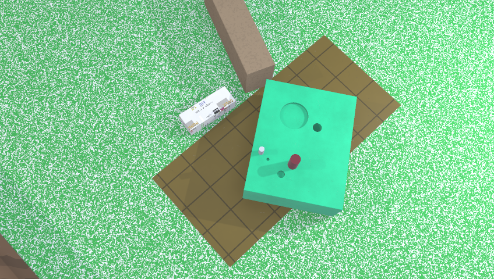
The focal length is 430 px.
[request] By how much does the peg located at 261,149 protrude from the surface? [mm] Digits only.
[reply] 20
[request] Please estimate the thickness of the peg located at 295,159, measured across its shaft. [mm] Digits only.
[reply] 17
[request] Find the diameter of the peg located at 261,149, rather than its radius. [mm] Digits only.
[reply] 9
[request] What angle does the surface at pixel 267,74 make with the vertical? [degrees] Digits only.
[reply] 0
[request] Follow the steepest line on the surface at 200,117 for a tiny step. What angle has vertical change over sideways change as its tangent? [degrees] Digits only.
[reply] 0
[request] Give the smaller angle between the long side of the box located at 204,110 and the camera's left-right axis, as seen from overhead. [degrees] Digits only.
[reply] 36
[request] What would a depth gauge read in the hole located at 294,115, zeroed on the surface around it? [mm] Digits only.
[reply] 5
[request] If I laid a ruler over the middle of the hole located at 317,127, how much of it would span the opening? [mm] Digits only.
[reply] 16
